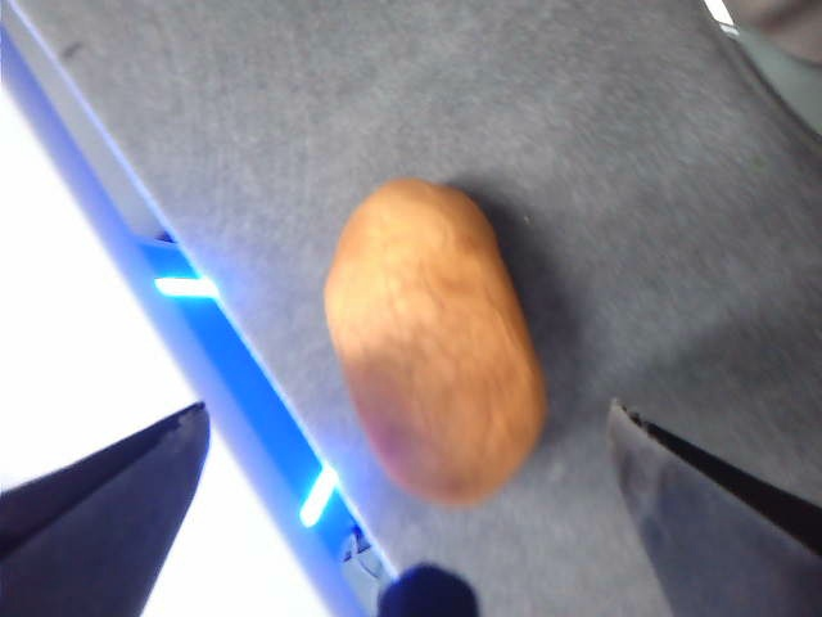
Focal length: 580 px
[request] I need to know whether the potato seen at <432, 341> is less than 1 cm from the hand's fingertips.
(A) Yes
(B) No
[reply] (B)
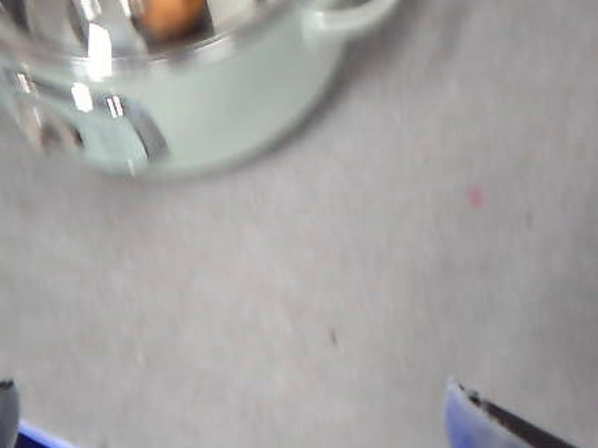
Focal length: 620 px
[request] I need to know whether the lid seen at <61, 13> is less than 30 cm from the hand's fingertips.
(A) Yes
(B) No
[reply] (B)
